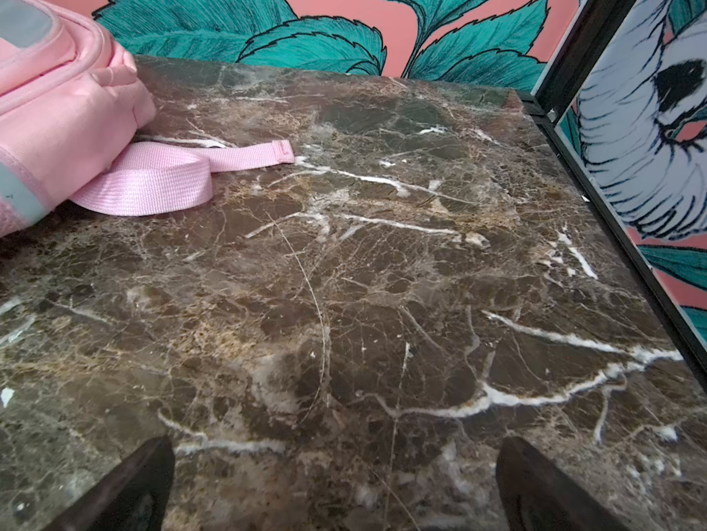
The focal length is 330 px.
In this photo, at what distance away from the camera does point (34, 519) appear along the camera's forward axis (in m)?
0.119

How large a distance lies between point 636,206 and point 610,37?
0.569ft

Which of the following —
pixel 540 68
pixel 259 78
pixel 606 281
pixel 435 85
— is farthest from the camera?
pixel 540 68

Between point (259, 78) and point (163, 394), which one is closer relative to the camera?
point (163, 394)

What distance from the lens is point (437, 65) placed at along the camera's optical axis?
1.315 feet

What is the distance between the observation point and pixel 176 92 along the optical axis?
0.296m

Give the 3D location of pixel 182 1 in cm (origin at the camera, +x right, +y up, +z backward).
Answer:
(-17.9, 25.8, -33.3)

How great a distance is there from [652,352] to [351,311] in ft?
0.591

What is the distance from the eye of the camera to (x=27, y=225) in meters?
0.158

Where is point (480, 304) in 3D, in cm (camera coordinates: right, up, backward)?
(7.8, -2.2, -20.8)

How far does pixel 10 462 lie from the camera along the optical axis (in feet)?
0.419

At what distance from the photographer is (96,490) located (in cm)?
6.9

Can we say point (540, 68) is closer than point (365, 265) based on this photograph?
No

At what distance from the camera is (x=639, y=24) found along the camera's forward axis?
0.338 meters

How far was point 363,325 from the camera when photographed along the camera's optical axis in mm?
188

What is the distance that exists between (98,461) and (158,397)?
3.1cm

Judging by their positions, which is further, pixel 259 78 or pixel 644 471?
pixel 259 78

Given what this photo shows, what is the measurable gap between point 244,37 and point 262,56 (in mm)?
25

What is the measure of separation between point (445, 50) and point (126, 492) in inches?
17.82

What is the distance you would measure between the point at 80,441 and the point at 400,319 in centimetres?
16.3

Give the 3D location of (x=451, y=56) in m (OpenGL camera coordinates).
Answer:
(0.113, 0.229, -0.395)

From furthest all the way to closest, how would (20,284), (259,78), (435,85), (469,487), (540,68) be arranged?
(540,68)
(435,85)
(259,78)
(20,284)
(469,487)

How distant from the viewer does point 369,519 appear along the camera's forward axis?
137mm
